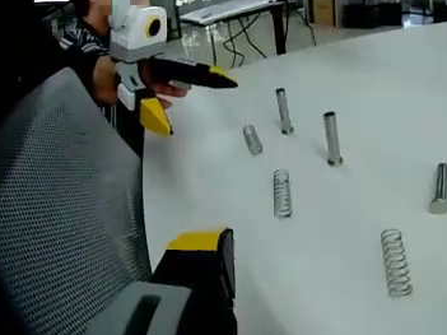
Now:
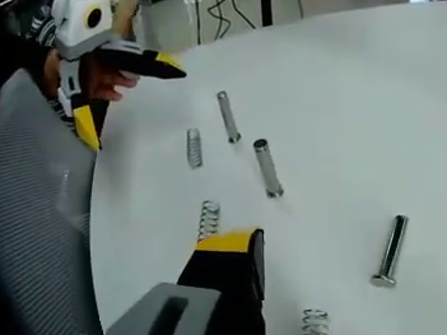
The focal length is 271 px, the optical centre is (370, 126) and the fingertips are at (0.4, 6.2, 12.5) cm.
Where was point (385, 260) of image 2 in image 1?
[437, 191]
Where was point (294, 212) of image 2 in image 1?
[354, 174]
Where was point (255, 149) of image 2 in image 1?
[324, 119]
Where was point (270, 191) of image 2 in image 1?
[331, 161]
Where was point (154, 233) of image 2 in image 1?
[226, 205]
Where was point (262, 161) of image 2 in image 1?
[330, 130]
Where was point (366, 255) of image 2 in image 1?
[420, 193]
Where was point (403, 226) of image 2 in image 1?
[444, 170]
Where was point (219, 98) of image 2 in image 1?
[277, 94]
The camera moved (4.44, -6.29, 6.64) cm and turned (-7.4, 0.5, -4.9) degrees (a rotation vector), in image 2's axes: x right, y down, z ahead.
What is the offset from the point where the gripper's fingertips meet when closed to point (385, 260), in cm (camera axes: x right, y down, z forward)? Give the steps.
Match in image 1: (437, 191)
Lens distortion: too large to triangulate
Depth ≈ 17.8 cm
Right of the camera ≈ 1.0 cm
Down from the camera ≈ 9.7 cm
Offset = (right, down, depth) − fingertips = (1.0, 9.7, 17.8) − (0.4, 6.2, 12.5) = (0.6, 3.5, 5.3) cm
Between the fingers? no
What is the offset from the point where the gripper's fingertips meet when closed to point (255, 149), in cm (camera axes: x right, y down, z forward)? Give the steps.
Match in image 1: (324, 119)
Lens distortion: too large to triangulate
Depth ≈ 19.3 cm
Right of the camera ≈ -8.8 cm
Down from the camera ≈ 1.8 cm
Offset = (right, down, depth) − fingertips = (-8.8, 1.8, 19.3) − (0.4, 6.2, 12.5) = (-9.2, -4.4, 6.8) cm
Between the fingers? no
